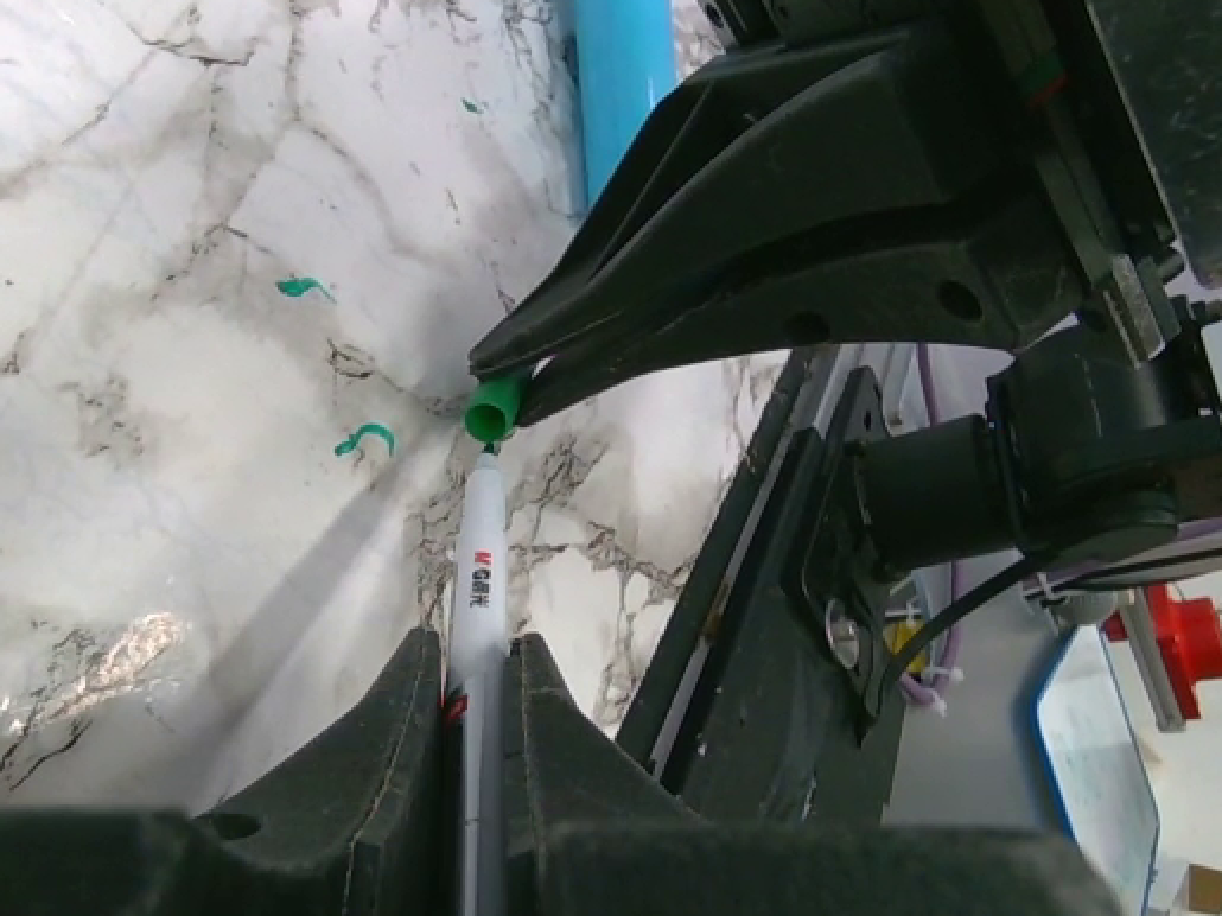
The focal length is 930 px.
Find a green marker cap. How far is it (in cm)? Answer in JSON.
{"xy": [494, 409], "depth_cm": 20.7}
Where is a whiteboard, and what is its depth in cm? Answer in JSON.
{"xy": [1111, 815], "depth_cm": 70.6}
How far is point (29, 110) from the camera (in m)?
0.159
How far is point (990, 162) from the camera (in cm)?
12.9
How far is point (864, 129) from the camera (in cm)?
13.2
